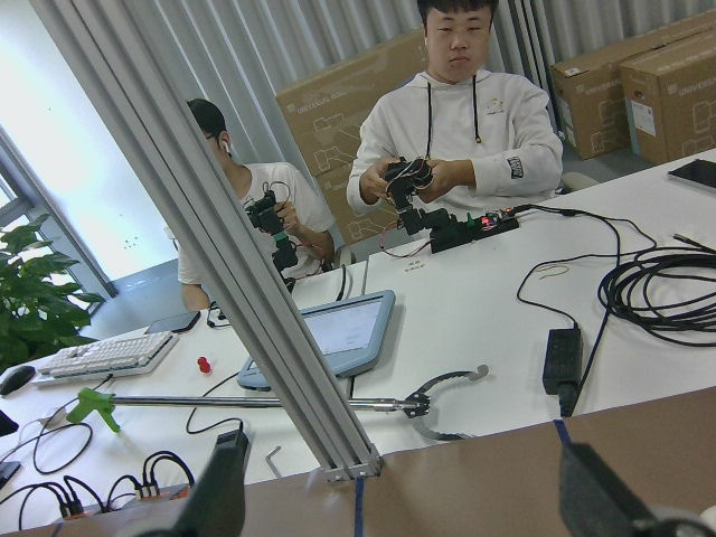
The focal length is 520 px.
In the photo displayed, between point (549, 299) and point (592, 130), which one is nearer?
point (549, 299)

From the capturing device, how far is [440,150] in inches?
56.69

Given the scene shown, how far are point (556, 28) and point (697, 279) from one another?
2.622 metres

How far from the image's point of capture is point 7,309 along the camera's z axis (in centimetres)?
257.8

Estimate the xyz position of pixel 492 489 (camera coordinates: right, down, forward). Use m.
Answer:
(0.138, 0.230, 0.542)

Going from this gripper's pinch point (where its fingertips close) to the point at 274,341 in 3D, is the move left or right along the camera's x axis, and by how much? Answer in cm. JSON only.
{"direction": "left", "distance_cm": 9.7}

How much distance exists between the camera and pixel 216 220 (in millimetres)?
461

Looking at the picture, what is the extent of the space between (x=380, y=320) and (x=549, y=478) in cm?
47.0

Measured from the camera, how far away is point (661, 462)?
497mm

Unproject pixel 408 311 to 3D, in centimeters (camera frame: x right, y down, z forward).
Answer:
(9.4, 8.4, 100.8)

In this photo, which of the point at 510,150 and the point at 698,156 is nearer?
the point at 698,156

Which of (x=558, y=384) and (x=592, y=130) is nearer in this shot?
(x=558, y=384)

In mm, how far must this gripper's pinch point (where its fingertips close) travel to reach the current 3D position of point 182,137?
349

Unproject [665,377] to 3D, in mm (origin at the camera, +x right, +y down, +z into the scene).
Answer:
(392, 140, 668)

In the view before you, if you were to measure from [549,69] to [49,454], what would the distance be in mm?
3046

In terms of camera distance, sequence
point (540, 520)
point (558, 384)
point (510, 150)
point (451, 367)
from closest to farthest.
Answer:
point (540, 520)
point (558, 384)
point (451, 367)
point (510, 150)

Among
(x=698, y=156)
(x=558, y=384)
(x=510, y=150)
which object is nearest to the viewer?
(x=558, y=384)

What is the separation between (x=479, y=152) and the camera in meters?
1.416

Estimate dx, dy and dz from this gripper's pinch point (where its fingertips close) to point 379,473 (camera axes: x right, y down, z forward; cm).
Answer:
(1.1, 18.3, 45.1)

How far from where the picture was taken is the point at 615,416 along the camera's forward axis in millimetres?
557

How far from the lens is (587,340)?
2.528 feet

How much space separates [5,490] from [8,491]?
1.4 centimetres

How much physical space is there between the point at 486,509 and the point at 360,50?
2.981 metres

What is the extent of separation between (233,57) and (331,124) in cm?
84.6

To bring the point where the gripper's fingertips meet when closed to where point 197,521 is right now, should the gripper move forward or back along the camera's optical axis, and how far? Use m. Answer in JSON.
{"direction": "back", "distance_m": 0.051}

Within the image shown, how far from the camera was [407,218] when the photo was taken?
116.9 cm

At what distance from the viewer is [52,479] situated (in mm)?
987
